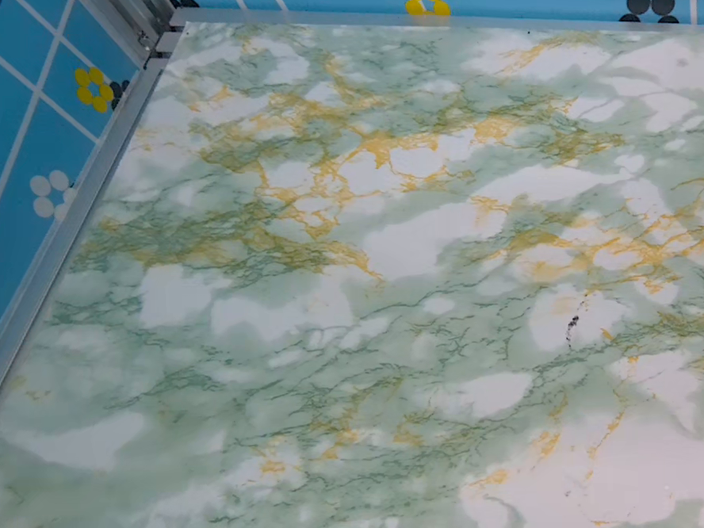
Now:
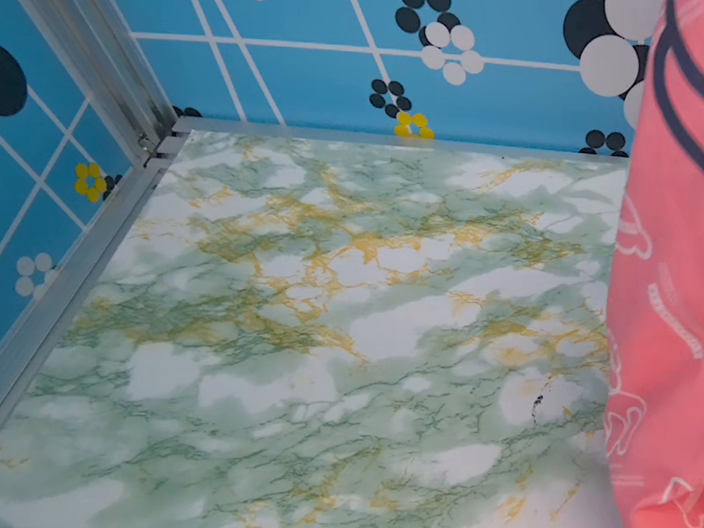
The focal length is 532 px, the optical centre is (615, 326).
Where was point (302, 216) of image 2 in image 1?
[307, 115]
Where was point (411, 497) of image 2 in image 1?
[435, 431]
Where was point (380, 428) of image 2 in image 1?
[400, 355]
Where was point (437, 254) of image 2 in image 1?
[456, 153]
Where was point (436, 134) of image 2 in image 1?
[452, 9]
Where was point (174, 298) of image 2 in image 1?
[180, 215]
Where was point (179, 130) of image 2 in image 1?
[176, 24]
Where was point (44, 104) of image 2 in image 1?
[24, 0]
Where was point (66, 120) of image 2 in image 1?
[53, 18]
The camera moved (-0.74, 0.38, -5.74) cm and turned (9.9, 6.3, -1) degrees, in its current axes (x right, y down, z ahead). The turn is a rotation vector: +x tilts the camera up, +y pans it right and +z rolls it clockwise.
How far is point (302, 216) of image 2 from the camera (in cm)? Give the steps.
In image 1: (307, 115)
Lens distortion: small, but non-square pixels can throw off triangulation
Depth ≈ 44.2 cm
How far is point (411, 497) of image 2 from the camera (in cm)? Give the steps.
In image 1: (435, 431)
Lens distortion: small, but non-square pixels can throw off triangulation
Depth ≈ 33.2 cm
